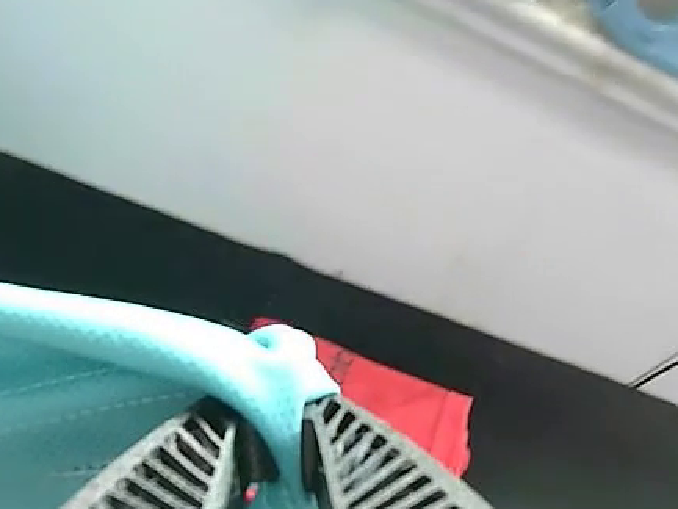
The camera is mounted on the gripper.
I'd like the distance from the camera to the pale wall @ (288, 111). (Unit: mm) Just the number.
487
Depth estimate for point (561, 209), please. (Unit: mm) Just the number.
521
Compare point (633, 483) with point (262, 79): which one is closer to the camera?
point (262, 79)
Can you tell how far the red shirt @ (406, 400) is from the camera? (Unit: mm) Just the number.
508
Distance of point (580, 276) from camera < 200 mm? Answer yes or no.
No.
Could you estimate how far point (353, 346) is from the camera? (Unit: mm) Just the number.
543
